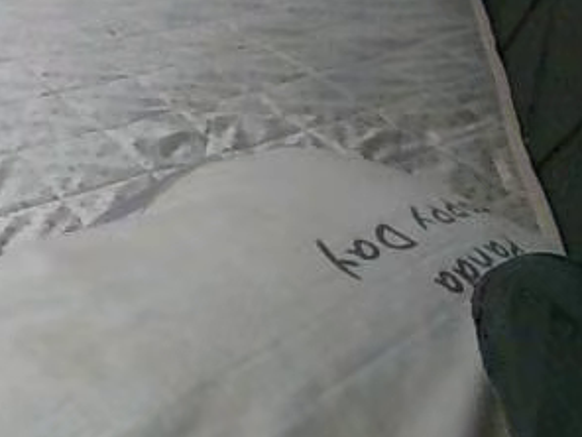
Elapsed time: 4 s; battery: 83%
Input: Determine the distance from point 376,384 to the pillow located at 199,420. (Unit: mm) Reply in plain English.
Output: The segment joining point 376,384 and the pillow located at 199,420 has a length of 83 millimetres.
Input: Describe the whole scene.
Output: A pale cloth item with dark lettering, including the word "Day", lies across the lower part of the view. Behind it is a greyish quilted surface with a diamond stitch pattern and a bound edge on the right. A dark, rounded object pokes in at the lower right, and the area beyond the edge is dark.
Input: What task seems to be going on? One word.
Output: Bedmaking
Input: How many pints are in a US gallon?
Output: Eight pints
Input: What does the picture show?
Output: It shows a pale cloth item with dark printed words lying on a grey quilted surface, with a dark rounded object at the right.
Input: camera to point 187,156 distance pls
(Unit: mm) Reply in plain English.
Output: Along the camera's viewing axis, point 187,156 is 765 millimetres out.
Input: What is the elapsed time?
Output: The elapsed time is 4 seconds.
